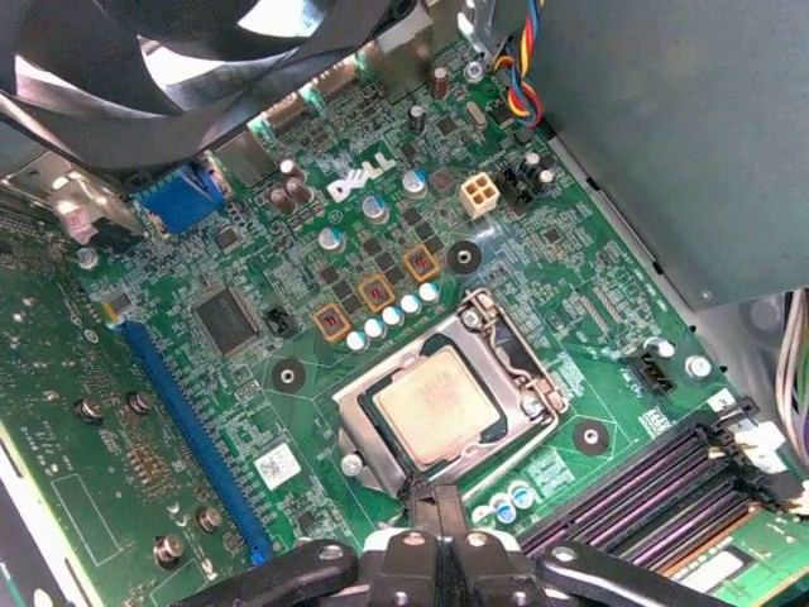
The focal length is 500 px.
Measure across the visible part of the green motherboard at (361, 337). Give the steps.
Actual span ≈ 18.4 cm
Edge pixels: (37, 484), (610, 225)
Span in the image = sqrt((610 - 37)^2 + (484 - 225)^2) = 629 px
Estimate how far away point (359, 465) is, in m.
0.170
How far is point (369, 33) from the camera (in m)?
0.133
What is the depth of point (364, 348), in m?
0.176
